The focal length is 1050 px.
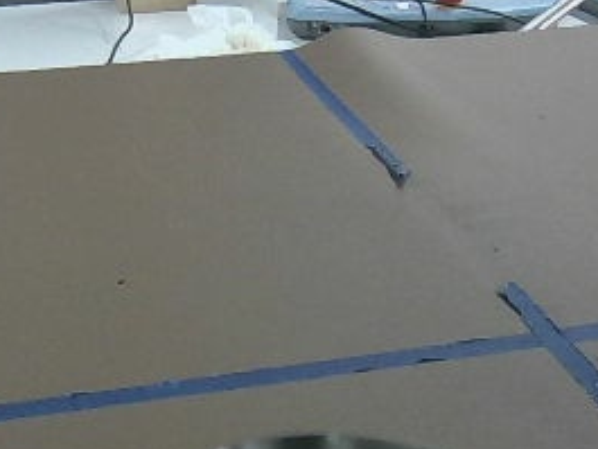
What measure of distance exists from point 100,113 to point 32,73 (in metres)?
0.10

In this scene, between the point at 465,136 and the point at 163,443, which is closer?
the point at 163,443

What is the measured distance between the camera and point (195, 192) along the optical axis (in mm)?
501

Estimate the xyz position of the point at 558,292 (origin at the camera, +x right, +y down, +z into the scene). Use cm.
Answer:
(10.0, 2.6, 40.8)

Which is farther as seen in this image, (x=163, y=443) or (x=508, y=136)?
(x=508, y=136)

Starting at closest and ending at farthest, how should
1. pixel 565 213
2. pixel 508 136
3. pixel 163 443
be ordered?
pixel 163 443
pixel 565 213
pixel 508 136

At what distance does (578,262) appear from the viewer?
430 millimetres

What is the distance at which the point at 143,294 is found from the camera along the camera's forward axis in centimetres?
40.8

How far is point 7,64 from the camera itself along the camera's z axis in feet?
3.57

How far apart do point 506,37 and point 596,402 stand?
45.5 centimetres

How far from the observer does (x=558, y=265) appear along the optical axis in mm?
428

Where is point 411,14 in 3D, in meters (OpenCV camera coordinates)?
(0.118, -0.220, 1.133)

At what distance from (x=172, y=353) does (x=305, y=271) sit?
0.08m

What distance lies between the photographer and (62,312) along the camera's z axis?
15.53 inches

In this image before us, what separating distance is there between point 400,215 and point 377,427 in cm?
16.5

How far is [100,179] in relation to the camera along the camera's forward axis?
1.695 ft

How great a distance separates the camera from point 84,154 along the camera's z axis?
0.55 metres

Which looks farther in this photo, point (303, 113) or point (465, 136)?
point (303, 113)

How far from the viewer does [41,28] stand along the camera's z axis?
1225 millimetres

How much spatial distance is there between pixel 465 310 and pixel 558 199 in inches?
4.70

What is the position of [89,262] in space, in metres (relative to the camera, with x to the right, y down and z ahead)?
(-0.087, 0.016, 0.433)

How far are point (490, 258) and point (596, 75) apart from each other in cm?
27.7

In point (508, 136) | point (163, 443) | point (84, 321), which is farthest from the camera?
point (508, 136)
